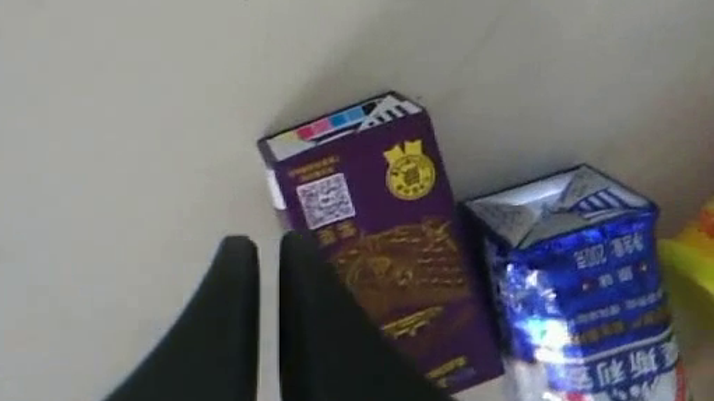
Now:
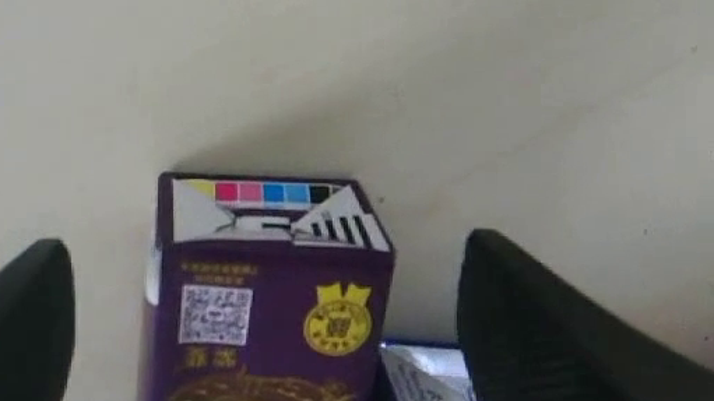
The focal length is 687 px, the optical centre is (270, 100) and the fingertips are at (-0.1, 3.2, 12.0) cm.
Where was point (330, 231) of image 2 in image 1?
[380, 120]
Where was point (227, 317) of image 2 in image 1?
[334, 200]
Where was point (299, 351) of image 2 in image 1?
[393, 204]
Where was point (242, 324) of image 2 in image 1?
[346, 199]
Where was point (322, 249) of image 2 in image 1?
[376, 127]
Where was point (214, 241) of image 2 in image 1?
[305, 151]
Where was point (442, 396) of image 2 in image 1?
[521, 211]
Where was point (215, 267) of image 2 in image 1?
[310, 166]
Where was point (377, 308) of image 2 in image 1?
[432, 152]
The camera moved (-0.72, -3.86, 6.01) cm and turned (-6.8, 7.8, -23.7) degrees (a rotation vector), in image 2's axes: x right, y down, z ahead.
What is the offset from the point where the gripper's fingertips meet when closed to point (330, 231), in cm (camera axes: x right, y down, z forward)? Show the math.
Match in image 1: (380, 120)
Lens distortion: small
Without the rotation = (380, 120) rotated by (6.8, -7.8, 23.7) degrees = (288, 64)
Parallax in y = 64 − 231 = -167 px
Pixels from centre = 64 − 100 = -36 px
Depth = (focal length × move down − pixels from centre × move ahead) ÷ parallax = (687 × (-3.86) − (-36) × 6.01) ÷ (-167) = (-2651.82 − (-216.36)) ÷ (-167) = -2435.46 ÷ (-167) = 14.6 cm
Right of the camera = (x − centre x) × depth ÷ focal length = (330 − 270) × 14.6 ÷ 687 = 1.3 cm
Down from the camera = (y − centre y) × depth ÷ focal length = (231 − 100) × 14.6 ÷ 687 = 2.8 cm
Offset = (right, down, depth) − fingertips = (1.3, 2.8, 14.6) − (-0.1, 3.2, 12.0) = (1.4, -0.4, 2.6) cm
Would the fingertips close on that exact spot? no
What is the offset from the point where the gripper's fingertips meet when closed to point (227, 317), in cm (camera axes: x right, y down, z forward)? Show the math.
Match in image 1: (334, 200)
Lens distortion: small
Without the rotation = (334, 200) rotated by (6.8, -7.8, 23.7) degrees = (214, 118)
Parallax in y = 118 − 317 = -199 px
Pixels from centre = 118 − 100 = 18 px
Depth = (focal length × move down − pixels from centre × move ahead) ÷ parallax = (687 × (-3.86) − 18 × 6.01) ÷ (-199) = (-2651.82 − 108.18) ÷ (-199) = -2760 ÷ (-199) = 13.9 cm
Right of the camera = (x − centre x) × depth ÷ focal length = (227 − 270) × 13.9 ÷ 687 = -0.9 cm
Down from the camera = (y − centre y) × depth ÷ focal length = (317 − 100) × 13.9 ÷ 687 = 4.4 cm
Offset = (right, down, depth) − fingertips = (-0.9, 4.4, 13.9) − (-0.1, 3.2, 12.0) = (-0.8, 1.2, 1.9) cm
Would the fingertips close on that exact spot? maybe
